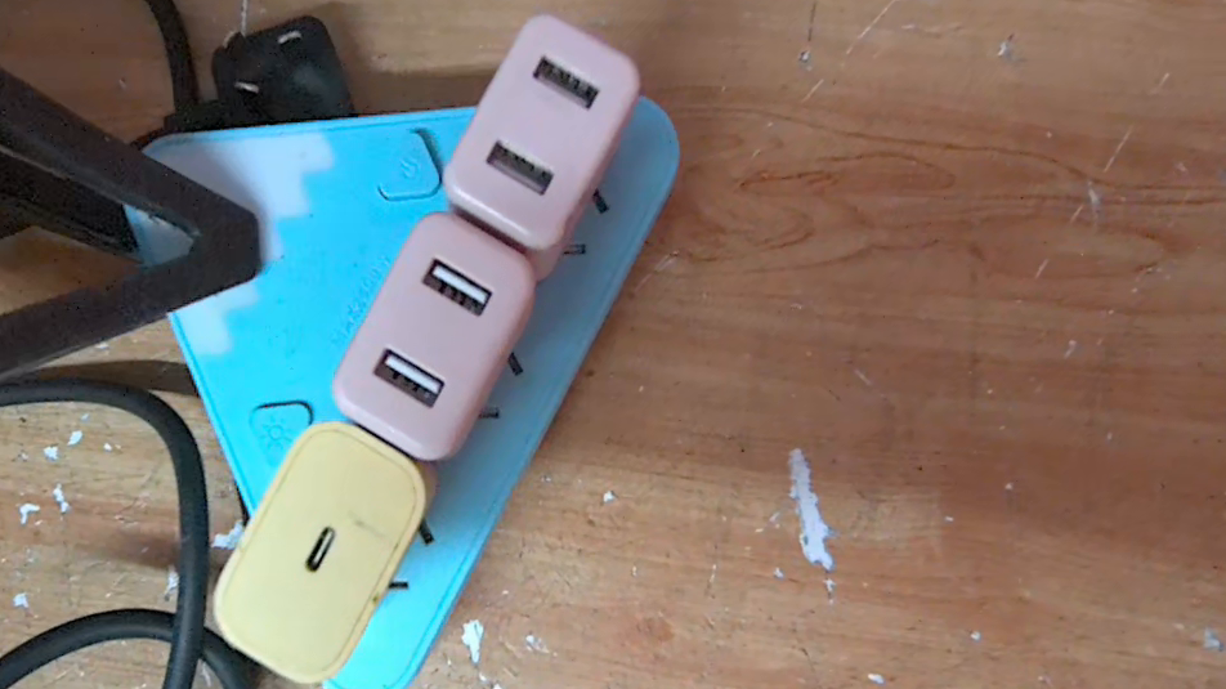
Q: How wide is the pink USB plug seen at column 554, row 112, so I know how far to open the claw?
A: 2.6 cm
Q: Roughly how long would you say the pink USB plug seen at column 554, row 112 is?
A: 4.0 cm
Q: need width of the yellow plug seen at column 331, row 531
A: 2.8 cm
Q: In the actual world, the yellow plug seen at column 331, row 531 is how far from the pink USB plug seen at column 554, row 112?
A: 8.4 cm
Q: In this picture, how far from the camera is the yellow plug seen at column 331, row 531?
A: 16.0 cm
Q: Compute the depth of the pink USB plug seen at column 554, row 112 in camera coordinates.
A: 16.5 cm
